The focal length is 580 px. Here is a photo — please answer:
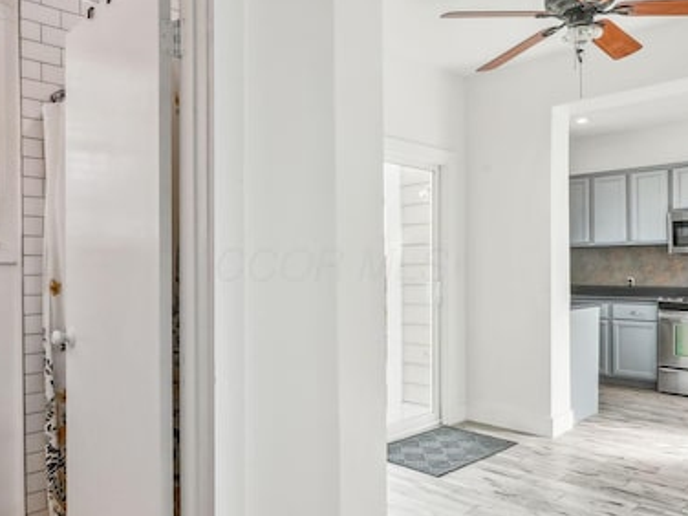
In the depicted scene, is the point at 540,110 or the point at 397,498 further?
the point at 540,110

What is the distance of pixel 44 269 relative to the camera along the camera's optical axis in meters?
2.39

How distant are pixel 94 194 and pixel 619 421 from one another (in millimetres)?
4354

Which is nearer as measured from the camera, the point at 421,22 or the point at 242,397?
the point at 242,397

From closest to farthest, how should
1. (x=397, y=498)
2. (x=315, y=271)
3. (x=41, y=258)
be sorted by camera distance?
(x=315, y=271) → (x=41, y=258) → (x=397, y=498)

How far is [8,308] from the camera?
234 cm

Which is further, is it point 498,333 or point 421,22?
point 498,333

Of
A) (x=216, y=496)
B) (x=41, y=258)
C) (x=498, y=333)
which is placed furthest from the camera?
(x=498, y=333)

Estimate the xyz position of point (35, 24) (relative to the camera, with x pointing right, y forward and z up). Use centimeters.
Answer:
(-128, 241, 97)

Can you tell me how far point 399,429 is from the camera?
4.18 meters

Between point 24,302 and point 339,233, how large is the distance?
4.74ft

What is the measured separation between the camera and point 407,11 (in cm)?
354

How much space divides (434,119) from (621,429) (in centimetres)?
273

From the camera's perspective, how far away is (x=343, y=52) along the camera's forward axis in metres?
1.84

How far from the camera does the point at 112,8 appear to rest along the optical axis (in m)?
1.74

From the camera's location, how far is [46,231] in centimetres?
235

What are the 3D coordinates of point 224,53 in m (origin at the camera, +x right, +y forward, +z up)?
(-0.30, 1.44, 0.50)

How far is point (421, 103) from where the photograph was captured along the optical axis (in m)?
4.39

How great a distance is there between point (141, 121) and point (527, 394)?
3644 millimetres

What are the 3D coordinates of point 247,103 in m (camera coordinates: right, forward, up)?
(-0.25, 1.52, 0.40)

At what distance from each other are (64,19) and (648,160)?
574 centimetres

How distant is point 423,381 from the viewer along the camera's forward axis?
4.62m

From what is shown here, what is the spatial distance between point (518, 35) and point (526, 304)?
6.22 ft
